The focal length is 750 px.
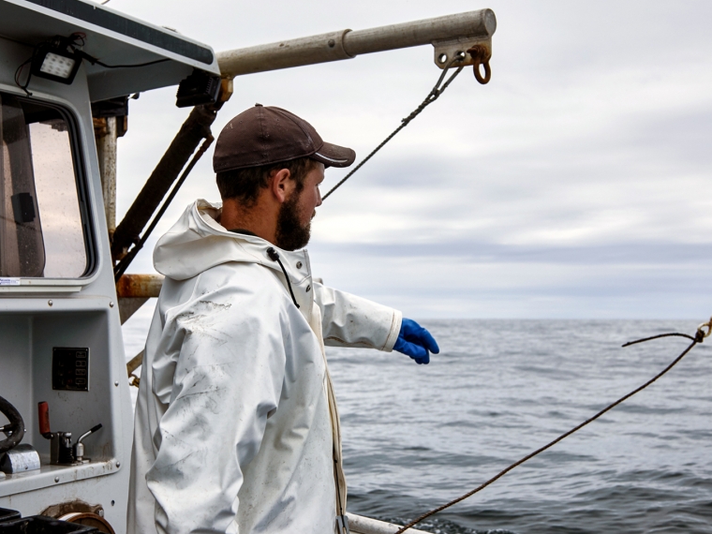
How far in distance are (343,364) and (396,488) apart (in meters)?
28.7

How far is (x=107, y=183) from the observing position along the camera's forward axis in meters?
4.81

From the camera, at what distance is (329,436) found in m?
2.19

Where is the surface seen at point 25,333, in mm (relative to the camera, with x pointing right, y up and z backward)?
(-1470, -294, -3356)

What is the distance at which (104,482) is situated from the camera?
3.18m

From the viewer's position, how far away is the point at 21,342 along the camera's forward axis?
334 cm

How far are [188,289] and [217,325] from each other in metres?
0.30

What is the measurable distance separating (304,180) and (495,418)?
19.7 meters

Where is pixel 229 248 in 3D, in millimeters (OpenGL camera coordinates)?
(-357, 51, -2117)

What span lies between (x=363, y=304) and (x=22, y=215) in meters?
1.45

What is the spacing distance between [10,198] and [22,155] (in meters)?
0.21

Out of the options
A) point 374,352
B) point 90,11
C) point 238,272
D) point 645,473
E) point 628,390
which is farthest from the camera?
point 374,352

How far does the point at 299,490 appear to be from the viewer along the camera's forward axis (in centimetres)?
210

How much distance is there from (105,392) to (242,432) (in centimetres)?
158

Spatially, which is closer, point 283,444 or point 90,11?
point 283,444

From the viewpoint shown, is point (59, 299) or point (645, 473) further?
point (645, 473)

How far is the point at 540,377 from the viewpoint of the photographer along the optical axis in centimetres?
3335

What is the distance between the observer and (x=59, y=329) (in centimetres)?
330

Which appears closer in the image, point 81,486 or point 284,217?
point 284,217

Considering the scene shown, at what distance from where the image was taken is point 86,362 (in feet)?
10.6

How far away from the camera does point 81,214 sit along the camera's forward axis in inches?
130

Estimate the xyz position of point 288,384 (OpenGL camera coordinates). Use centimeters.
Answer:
(-19, -33, -212)

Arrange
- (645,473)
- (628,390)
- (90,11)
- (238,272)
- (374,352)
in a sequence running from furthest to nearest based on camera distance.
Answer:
(374,352), (628,390), (645,473), (90,11), (238,272)
